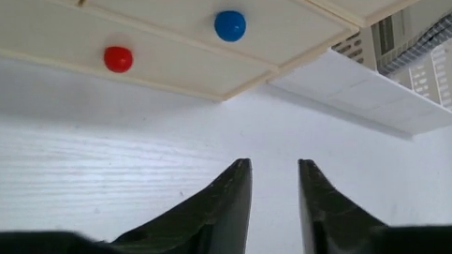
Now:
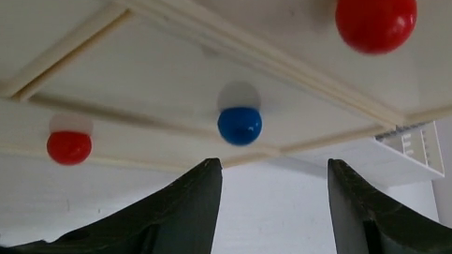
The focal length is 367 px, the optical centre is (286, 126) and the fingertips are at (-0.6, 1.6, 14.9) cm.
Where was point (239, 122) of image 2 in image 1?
[229, 23]
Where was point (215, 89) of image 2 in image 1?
out of view
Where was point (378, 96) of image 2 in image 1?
out of view
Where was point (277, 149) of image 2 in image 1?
[277, 66]
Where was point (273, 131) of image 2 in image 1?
[265, 41]
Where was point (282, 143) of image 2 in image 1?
[278, 58]
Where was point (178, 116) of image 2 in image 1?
[188, 25]
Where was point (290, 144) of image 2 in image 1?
[285, 62]
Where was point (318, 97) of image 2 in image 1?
out of view
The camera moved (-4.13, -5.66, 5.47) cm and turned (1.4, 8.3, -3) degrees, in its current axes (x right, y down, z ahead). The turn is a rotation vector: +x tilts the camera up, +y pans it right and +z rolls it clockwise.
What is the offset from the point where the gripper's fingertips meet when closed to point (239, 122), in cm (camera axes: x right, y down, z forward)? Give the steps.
Match in image 1: (229, 23)
Lens distortion: small
Without the rotation = (229, 23) rotated by (-1.4, -8.3, 3) degrees = (179, 25)
Disparity in y = 25 - 122 = -97 px
Pixels from centre = 25 - 126 = -101 px
Depth = (focal length · move down - pixels from centre · move ahead) / disparity = (367 · (-5.66) - (-101) · 5.47) / (-97) = (-2077.22 - (-552.47)) / (-97) = -1524.75 / (-97) = 15.7 cm
Right of the camera = (x - centre x) · depth / focal length = (239 - 286) · 15.7 / 367 = -2.0 cm
Down from the camera = (y - centre y) · depth / focal length = (122 - 126) · 15.7 / 367 = -0.2 cm
From the fingertips = (right, down, depth) - fingertips = (-2.0, -0.2, 15.7) - (-0.6, 1.6, 14.9) = (-1.4, -1.8, 0.8) cm
Would the fingertips close on that exact spot? no
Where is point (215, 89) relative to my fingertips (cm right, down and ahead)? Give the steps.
Match in image 1: out of view, so can't triangulate
Depth by eye ≈ 13.5 cm
Right of the camera = (x - centre x) · depth / focal length = (215 - 286) · 13.5 / 367 = -2.6 cm
Down from the camera = (y - centre y) · depth / focal length = (89 - 126) · 13.5 / 367 = -1.4 cm
From the fingertips = (right, down, depth) - fingertips = (-2.6, -1.4, 13.5) - (-0.6, 1.6, 14.9) = (-2.0, -3.0, -1.4) cm
Would the fingertips close on that exact spot? no
